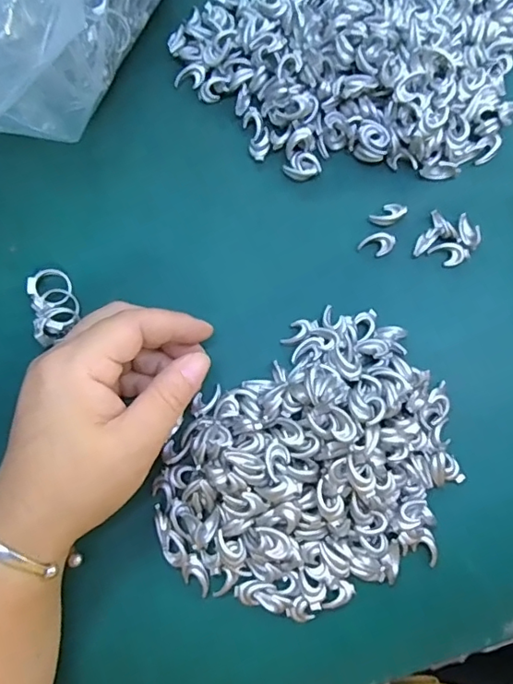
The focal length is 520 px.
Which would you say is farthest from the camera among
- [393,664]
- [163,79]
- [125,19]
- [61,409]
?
[163,79]

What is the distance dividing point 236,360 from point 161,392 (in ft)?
0.195

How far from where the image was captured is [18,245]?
0.989 ft

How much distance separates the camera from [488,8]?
305mm

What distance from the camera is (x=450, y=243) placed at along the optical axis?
288mm

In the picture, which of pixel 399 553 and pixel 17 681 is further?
pixel 399 553

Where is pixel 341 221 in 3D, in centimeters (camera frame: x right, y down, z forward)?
(4.9, -6.9, 29.9)

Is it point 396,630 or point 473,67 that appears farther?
point 473,67

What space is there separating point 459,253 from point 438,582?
172 mm

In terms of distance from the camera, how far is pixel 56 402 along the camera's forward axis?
0.212 metres

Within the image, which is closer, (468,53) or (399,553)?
(399,553)

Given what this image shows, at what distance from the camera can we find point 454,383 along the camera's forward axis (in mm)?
278

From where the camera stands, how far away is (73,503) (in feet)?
0.704

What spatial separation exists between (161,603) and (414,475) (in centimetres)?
14.1

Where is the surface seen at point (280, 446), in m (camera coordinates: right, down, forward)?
(0.012, 0.052, 0.258)

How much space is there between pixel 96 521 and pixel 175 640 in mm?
84

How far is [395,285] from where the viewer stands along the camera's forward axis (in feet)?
0.952

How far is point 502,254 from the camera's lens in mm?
289

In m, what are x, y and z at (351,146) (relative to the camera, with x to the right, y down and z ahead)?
(0.054, -0.112, 0.299)

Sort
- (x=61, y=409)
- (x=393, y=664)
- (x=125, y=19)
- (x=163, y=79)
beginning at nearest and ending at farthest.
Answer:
(x=61, y=409)
(x=393, y=664)
(x=125, y=19)
(x=163, y=79)

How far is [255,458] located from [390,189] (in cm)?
17.0

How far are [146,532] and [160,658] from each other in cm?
6.1

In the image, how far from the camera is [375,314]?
0.933 feet
